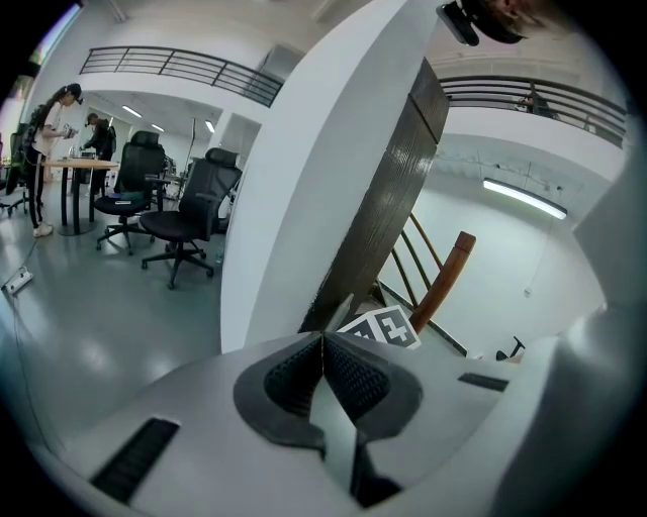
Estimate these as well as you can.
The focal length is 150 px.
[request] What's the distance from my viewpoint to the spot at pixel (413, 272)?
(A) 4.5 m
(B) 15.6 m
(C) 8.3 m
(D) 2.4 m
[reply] (D) 2.4 m
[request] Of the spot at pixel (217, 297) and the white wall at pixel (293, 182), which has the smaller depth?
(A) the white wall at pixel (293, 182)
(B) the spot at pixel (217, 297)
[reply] (A) the white wall at pixel (293, 182)
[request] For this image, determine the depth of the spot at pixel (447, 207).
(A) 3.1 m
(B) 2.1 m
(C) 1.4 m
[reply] (B) 2.1 m
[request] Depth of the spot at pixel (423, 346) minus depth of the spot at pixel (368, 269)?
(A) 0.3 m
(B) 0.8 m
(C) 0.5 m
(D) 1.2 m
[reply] (D) 1.2 m
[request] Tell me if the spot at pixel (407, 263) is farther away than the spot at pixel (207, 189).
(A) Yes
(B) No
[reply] (A) Yes
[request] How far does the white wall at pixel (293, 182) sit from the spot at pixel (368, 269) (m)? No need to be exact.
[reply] 0.2 m
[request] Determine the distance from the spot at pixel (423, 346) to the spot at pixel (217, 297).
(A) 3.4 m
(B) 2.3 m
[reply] (B) 2.3 m
